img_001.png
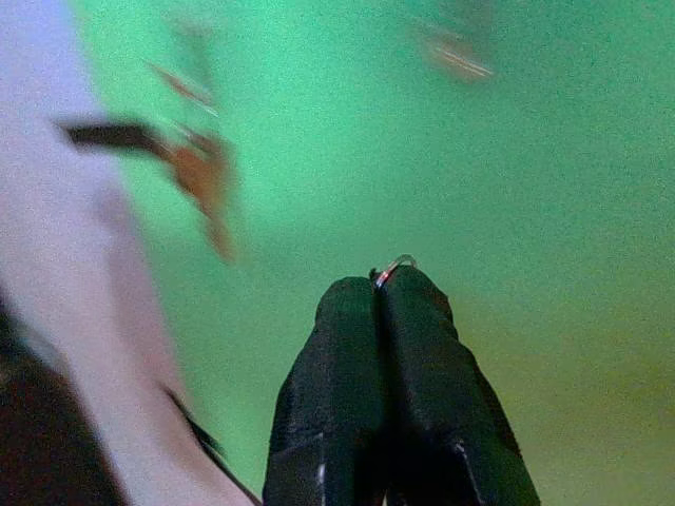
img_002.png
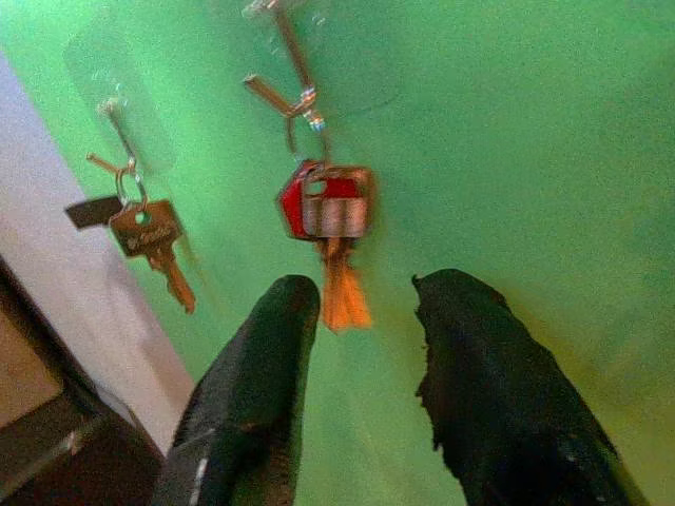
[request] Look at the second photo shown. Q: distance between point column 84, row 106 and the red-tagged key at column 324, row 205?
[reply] Around 13.6cm.
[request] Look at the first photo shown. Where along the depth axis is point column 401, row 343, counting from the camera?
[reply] Somewhere near 7.1cm.
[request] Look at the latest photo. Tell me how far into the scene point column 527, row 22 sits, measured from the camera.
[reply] About 6.7cm.
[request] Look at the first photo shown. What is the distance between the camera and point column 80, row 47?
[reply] Its depth is about 20.1cm.
